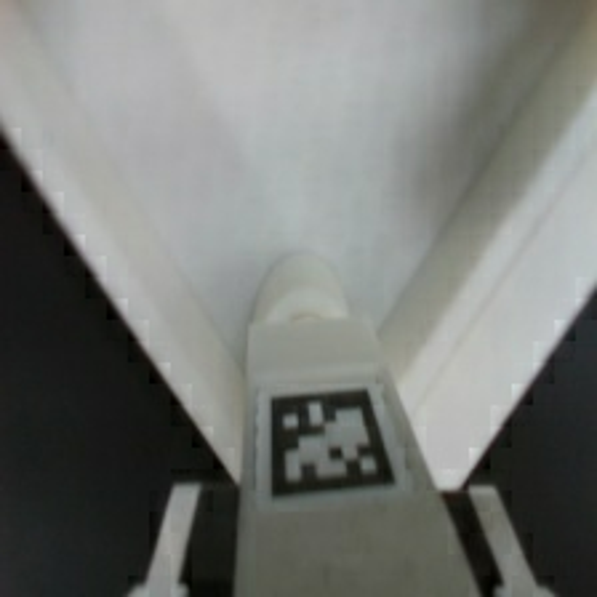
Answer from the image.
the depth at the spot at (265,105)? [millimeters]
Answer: about 134 mm
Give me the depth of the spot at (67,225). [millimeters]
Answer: about 113 mm
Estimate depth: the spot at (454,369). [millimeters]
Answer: about 125 mm
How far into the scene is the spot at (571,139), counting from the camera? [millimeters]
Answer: about 117 mm
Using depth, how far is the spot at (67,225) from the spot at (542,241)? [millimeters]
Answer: about 131 mm
